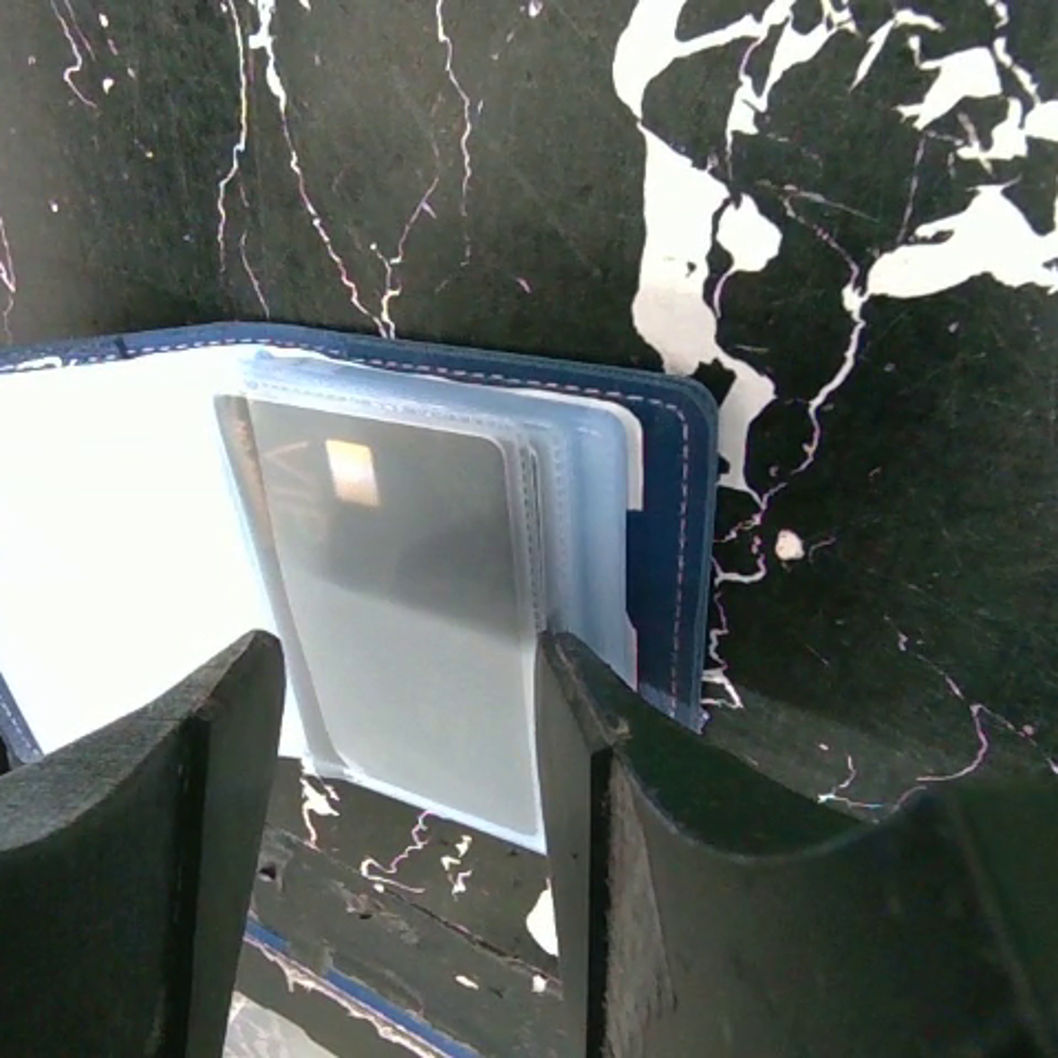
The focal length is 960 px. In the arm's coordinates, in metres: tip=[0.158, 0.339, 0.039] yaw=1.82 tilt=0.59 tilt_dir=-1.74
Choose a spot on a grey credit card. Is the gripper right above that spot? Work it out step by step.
Grey credit card: pixel (397, 552)
Where the gripper would land: (444, 604)
Error right in the image ≈ -0.008 m
Error up in the image ≈ 0.007 m
Image right, in the arm's axes = (cos(yaw), sin(yaw)) = (cos(1.82), sin(1.82)) = (-0.247, 0.969)
Image up, in the arm's axes = (-sin(yaw), cos(yaw)) = (-0.969, -0.247)
Move = error right × image right + error up × image up = -0.008 × (-0.247, 0.969) + 0.007 × (-0.969, -0.247) = (-0.005, -0.009) m
Target = tip + move = (0.158, 0.339) + (-0.005, -0.009) = (0.153, 0.330) m
Distance to move = √((-0.005)² + (-0.009)²) = 0.010 m
Lined up (within 0.02 m)? 0.010 < 0.02, so yes
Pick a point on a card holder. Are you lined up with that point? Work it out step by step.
Card holder: pixel (67, 530)
Where the gripper would land: (444, 604)
Error right in the image ≈ -0.076 m
Error up in the image ≈ -0.006 m, after correcting for the viewing angle (in raw pixels, the point is above the landing spot)
Image right, in the arm's axes = (cos(yaw), sin(yaw)) = (cos(1.82), sin(1.82)) = (-0.247, 0.969)
Image up, in the arm's axes = (-sin(yaw), cos(yaw)) = (-0.969, -0.247)
Move = error right × image right + error up × image up = -0.076 × (-0.247, 0.969) + (-0.006) × (-0.969, -0.247) = (0.025, -0.072) m
Target = tip + move = (0.158, 0.339) + (0.025, -0.072) = (0.183, 0.267) m
Distance to move = √(0.025² + (-0.072)²) = 0.076 m
Lined up (within 0.02 m)? 0.076 ≥ 0.02, so no
